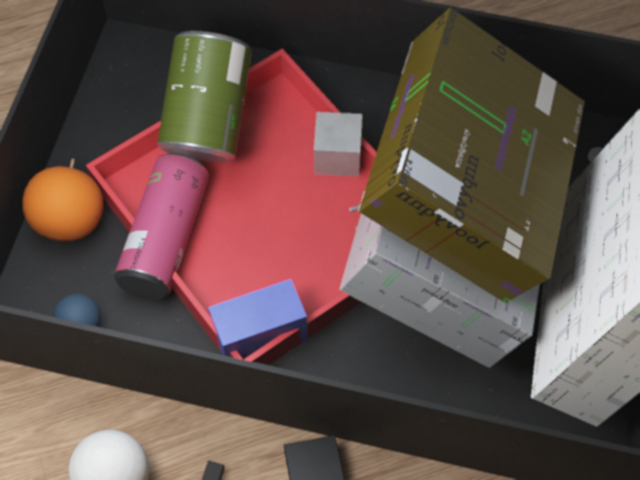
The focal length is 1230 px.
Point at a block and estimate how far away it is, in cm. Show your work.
Position in the image: (337, 144)
Opposite edges: (335, 174), (339, 113)
Apparent size = √((339 − 335)² + (174 − 113)²) = 61 px
Real size ≈ 5.9 cm
Distance from the camera = focal length × real size / apparent size = 1230 × 5.9 / 61 = 119.0 cm
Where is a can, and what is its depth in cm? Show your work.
Position in the image: (161, 226)
Opposite edges: (137, 296), (185, 155)
Apparent size = √((185 − 137)² + (296 − 155)²) = 149 px
Real size ≈ 14.0 cm
Distance from the camera = focal length × real size / apparent size = 1230 × 14.0 / 149 = 115.6 cm
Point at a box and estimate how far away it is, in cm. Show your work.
Position in the image: (476, 158)
Opposite edges: (393, 102), (563, 208)
Apparent size = √((563 − 393)² + (208 − 102)²) = 200 px
Real size ≈ 16.8 cm
Distance from the camera = focal length × real size / apparent size = 1230 × 16.8 / 200 = 103.3 cm
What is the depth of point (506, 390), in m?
1.10
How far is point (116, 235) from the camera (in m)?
1.17
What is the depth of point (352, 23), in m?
1.21
